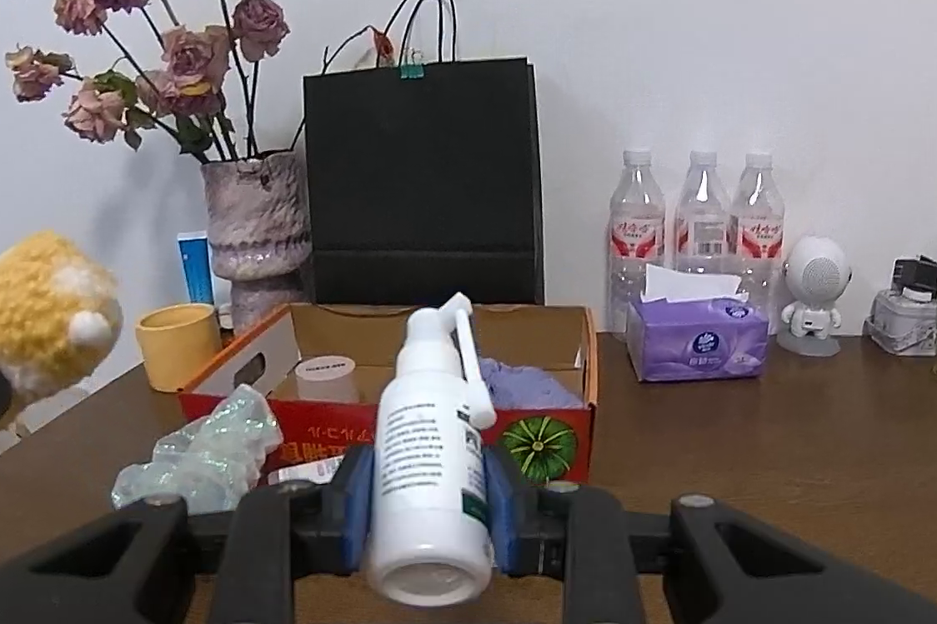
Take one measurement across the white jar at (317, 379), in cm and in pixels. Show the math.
Actual size ≈ 5.3 cm
Edges: (295, 379), (354, 379)
Size in the image = 354 - 295 = 59 px
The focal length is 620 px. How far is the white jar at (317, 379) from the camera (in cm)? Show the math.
Distance = focal length * actual size / size in the image = 620 * 5.3 / 59 = 55.7 cm
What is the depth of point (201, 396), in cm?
47.0
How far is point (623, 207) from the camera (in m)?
0.67
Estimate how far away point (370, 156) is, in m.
0.65
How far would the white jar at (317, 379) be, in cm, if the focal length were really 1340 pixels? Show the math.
Distance = focal length * actual size / size in the image = 1340 * 5.3 / 59 = 120.4 cm
